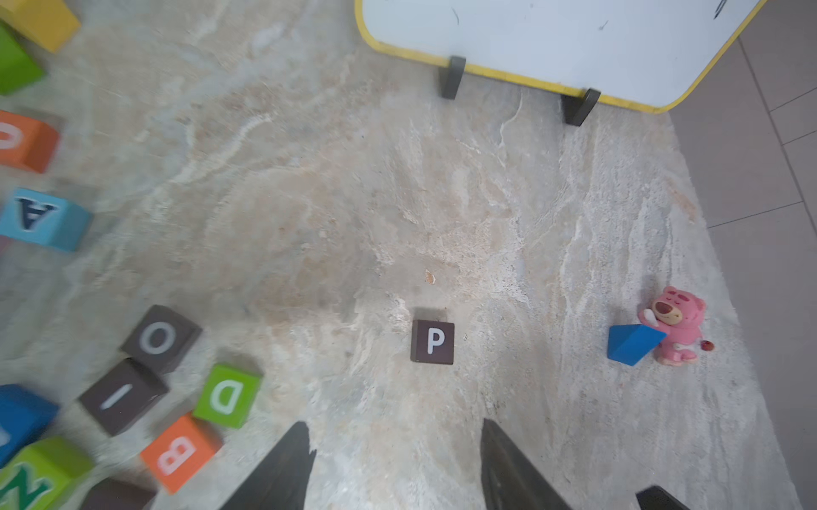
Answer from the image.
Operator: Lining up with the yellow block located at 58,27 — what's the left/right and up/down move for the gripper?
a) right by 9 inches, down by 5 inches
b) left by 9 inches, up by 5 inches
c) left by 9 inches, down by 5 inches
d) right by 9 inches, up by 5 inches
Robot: b
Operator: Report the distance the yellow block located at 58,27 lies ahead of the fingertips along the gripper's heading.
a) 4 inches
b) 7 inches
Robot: b
